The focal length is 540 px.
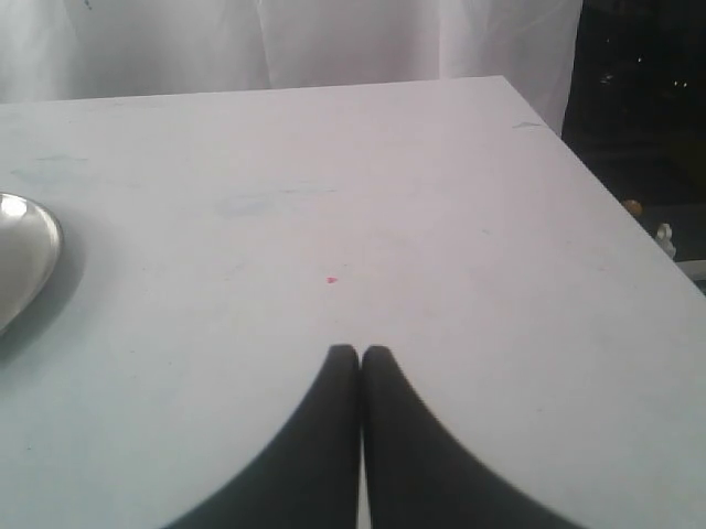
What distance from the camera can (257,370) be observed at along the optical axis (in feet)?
1.045

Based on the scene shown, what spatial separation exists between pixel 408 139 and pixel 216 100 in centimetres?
24.0

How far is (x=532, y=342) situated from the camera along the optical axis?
0.330 meters

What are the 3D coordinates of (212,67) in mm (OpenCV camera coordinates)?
(-180, -225, 707)

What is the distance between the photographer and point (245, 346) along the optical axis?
1.093 ft

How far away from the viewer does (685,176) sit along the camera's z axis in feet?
5.298

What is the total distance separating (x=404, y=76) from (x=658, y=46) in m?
1.511

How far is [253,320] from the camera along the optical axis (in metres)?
0.350

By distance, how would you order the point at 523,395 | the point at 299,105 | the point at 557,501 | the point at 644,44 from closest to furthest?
the point at 557,501, the point at 523,395, the point at 299,105, the point at 644,44

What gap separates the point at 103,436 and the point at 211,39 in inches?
21.14

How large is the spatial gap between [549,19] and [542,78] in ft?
0.244

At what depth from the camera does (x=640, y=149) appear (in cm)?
175.0

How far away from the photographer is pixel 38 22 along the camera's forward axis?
662mm

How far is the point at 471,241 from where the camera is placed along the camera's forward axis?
409mm

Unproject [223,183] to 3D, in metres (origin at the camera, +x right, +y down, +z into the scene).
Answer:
(-0.114, -0.052, 0.486)

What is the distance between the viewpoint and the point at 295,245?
16.21 inches

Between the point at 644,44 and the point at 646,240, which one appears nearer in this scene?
the point at 646,240

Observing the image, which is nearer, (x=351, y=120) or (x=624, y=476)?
(x=624, y=476)

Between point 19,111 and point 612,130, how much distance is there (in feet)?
5.820

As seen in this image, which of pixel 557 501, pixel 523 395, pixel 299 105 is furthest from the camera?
pixel 299 105

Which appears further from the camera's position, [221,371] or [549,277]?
[549,277]

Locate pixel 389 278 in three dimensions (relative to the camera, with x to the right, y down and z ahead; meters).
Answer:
(0.027, 0.025, 0.378)

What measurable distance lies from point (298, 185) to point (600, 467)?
316mm
